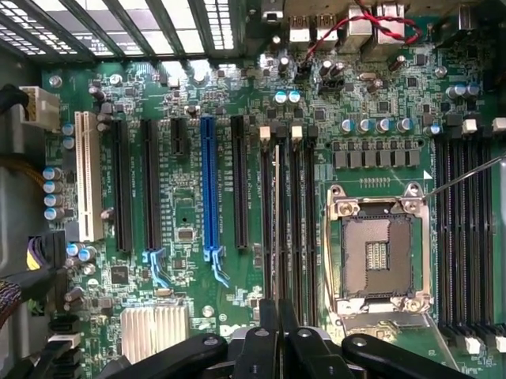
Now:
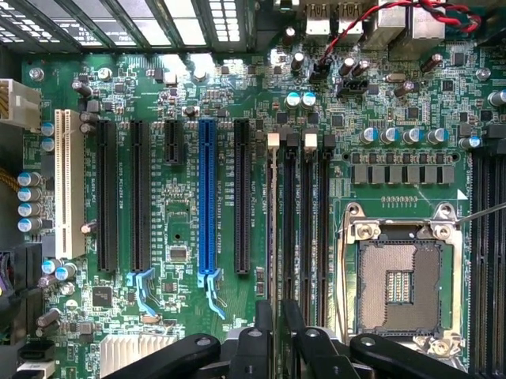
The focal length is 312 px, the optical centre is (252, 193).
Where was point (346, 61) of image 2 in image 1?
[325, 63]
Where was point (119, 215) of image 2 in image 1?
[133, 202]
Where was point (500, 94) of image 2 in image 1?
[454, 88]
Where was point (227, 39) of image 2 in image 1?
[222, 48]
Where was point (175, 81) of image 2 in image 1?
[177, 84]
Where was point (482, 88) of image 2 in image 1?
[441, 83]
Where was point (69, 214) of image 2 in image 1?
[90, 202]
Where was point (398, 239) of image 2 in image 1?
[375, 214]
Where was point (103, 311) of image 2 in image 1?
[121, 287]
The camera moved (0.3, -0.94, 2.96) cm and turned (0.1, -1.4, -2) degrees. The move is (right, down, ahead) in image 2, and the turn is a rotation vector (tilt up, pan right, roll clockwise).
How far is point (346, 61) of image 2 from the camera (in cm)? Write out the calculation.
In image 1: (325, 63)
Lens distortion: small
With the camera's turn undone = (325, 63) rotated by (-0.1, 1.4, 2) degrees = (338, 66)
Disparity in x = 338 − 346 = -8 px, too small to triangulate
Estimated depth ≈ 17.6 cm
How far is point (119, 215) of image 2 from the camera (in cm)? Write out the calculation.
In image 1: (133, 202)
Lens distortion: small
With the camera's turn undone = (133, 202) rotated by (-0.1, 1.4, 2) degrees = (141, 198)
Disparity in x = 141 − 119 = 22 px
Pixels from centre = 141 − 252 = -111 px
Depth = (focal length × move right − pixels from centre × move ahead) / disparity = (312 × 0.3 − (-111) × 2.96) / 22 = (93.6 − (-328.56)) / 22 = 422.16 / 22 = 19.2 cm
